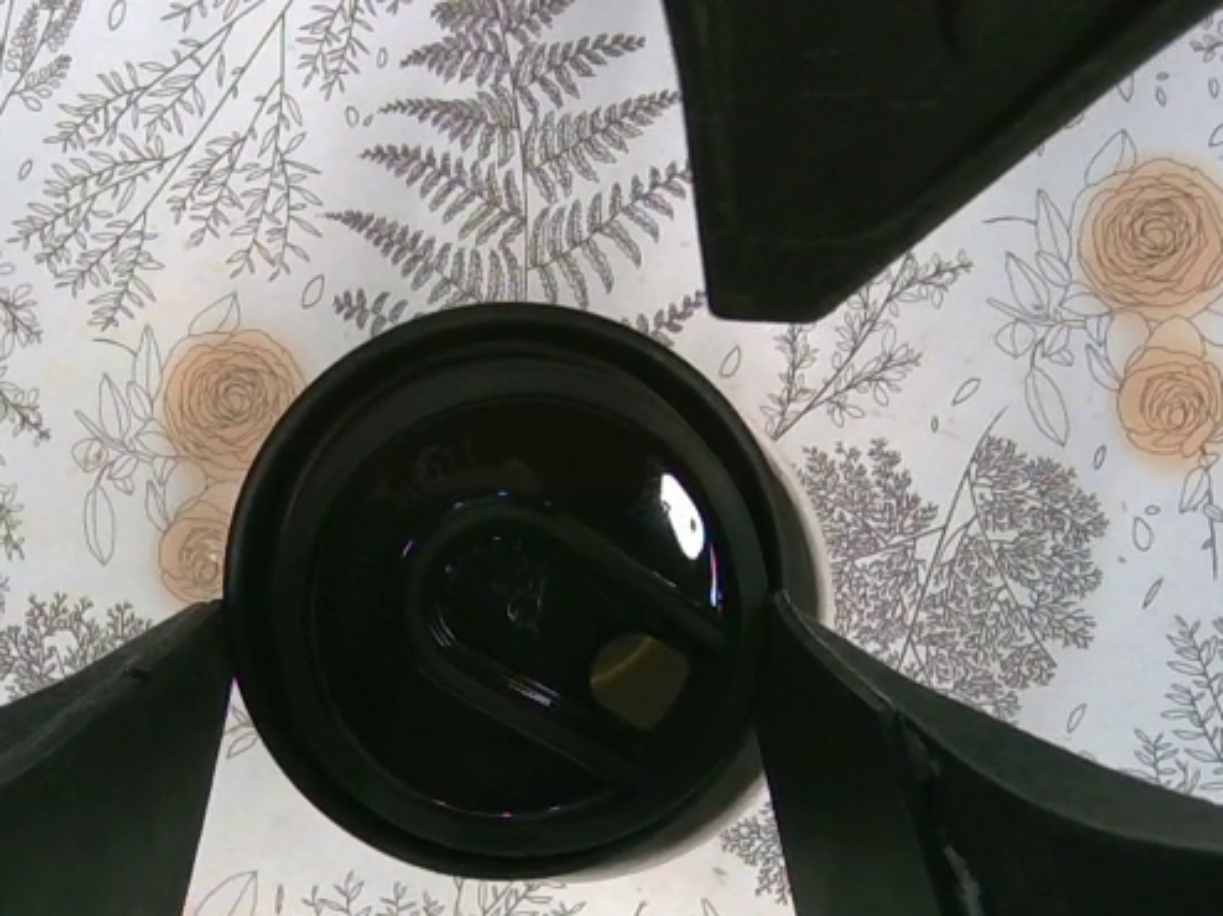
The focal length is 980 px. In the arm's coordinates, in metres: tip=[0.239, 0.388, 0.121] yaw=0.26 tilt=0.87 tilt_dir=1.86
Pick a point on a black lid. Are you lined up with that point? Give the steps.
Black lid: pixel (508, 563)
Going straight down, the gripper lands at: (492, 626)
Gap right in the picture ≈ 0.003 m
Gap up in the picture ≈ 0.011 m
Picture right, in the arm's axes = (cos(yaw), sin(yaw)) = (cos(0.26), sin(0.26)) = (0.966, 0.257)
Picture up, in the arm's axes = (-sin(yaw), cos(yaw)) = (-0.257, 0.966)
Move = gap right · picture right + gap up · picture up = 0.003 · (0.966, 0.257) + 0.011 · (-0.257, 0.966) = (0.000, 0.011) m
Target = tip + move = (0.239, 0.388) + (0.000, 0.011) = (0.239, 0.399) m
Distance to move = √(0.000² + 0.011²) = 0.011 m
Lined up (within 0.02 m)? 0.011 < 0.02, so yes
